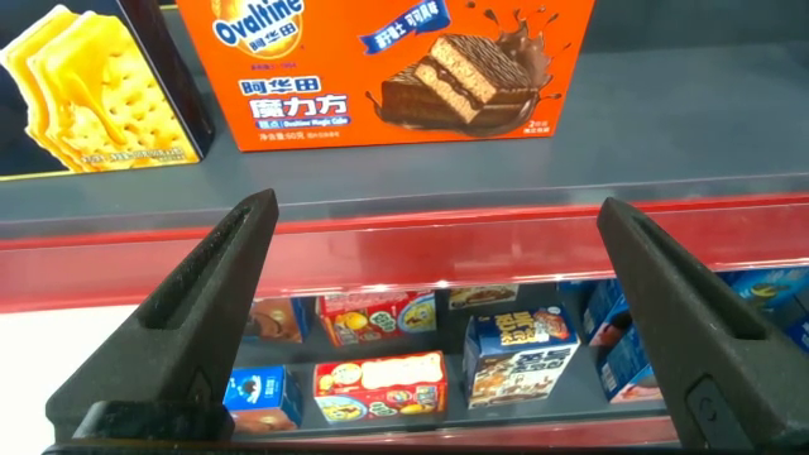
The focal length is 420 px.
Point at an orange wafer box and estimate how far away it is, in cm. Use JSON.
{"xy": [384, 70], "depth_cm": 19.8}
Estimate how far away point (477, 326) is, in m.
0.432
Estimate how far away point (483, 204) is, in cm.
20.8
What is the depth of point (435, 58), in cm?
19.6
